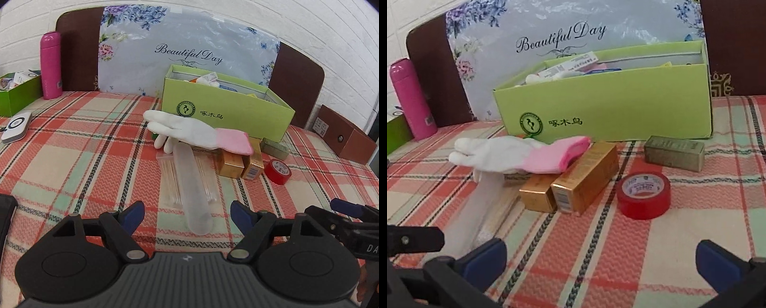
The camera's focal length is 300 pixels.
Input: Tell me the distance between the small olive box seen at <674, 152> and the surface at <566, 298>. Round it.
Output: approximately 18 cm
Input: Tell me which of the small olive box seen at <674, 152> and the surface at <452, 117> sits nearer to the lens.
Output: the small olive box seen at <674, 152>
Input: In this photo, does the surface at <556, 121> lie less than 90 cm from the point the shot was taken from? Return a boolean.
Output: true
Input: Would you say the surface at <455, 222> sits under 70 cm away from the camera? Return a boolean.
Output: true
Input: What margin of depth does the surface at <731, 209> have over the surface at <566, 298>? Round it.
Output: approximately 4 cm
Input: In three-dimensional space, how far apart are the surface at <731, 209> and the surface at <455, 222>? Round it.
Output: approximately 26 cm
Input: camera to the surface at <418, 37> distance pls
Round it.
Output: approximately 60 cm
